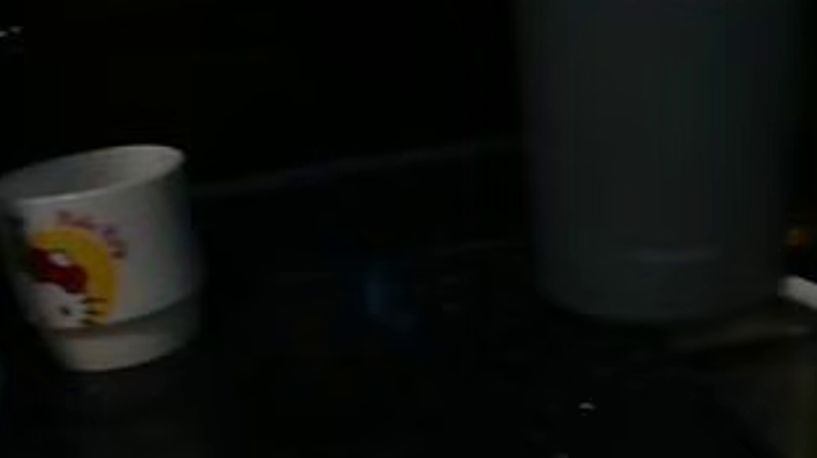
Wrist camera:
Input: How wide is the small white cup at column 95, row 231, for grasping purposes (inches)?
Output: 3.0 inches
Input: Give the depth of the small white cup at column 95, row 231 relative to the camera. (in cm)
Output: 44.0 centimeters
